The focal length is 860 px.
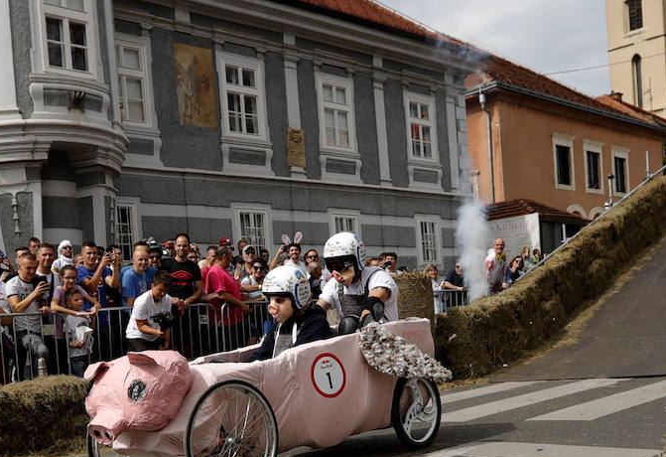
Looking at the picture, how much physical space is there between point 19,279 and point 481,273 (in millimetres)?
20717

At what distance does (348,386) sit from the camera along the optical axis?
6.72 meters

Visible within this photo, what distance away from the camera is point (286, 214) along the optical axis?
2369 centimetres

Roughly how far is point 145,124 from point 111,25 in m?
2.62

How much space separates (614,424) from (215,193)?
15.9m

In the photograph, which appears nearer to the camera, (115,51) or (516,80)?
(115,51)

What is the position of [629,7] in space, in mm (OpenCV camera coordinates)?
(26575, -19689, 77872)

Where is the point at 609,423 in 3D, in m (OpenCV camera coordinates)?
(2.45, 1.73, 7.49)

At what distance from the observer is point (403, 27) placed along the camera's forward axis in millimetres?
28171

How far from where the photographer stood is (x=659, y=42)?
7438 cm

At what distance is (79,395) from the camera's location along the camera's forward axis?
869 cm

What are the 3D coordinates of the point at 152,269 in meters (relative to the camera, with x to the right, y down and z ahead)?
(-2.37, 0.55, 11.29)

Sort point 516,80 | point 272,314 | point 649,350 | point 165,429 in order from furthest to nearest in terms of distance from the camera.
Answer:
1. point 516,80
2. point 649,350
3. point 272,314
4. point 165,429

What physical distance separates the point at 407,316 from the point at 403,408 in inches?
214

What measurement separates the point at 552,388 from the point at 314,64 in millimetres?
16503

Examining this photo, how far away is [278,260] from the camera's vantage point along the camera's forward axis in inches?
585

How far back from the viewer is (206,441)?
567 cm

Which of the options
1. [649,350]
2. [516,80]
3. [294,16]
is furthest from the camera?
[516,80]

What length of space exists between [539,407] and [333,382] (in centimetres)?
327

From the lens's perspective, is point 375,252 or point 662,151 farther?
point 662,151

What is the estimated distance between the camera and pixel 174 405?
559 centimetres

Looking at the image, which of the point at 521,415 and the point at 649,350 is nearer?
the point at 521,415

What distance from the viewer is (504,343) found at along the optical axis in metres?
13.5
